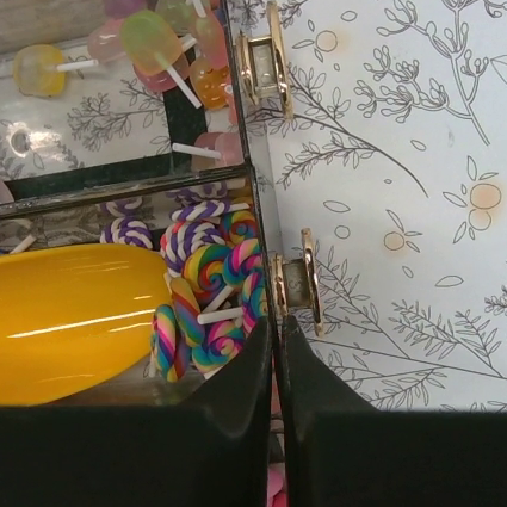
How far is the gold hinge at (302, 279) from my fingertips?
approximately 19 mm
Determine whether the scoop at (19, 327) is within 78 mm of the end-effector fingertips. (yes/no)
no
